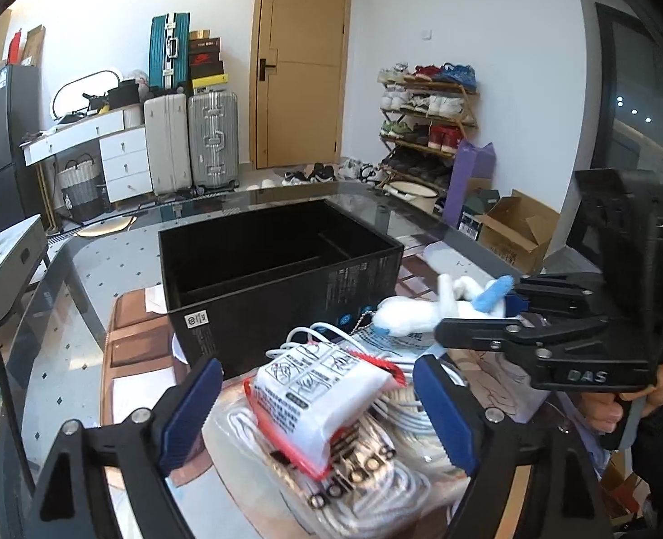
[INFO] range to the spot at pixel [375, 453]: 10.4 cm
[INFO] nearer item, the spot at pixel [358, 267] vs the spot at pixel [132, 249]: the spot at pixel [358, 267]
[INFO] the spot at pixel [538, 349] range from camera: 10.3 cm
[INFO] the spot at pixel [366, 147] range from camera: 237.7 cm
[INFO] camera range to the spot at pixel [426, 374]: 9.4 cm
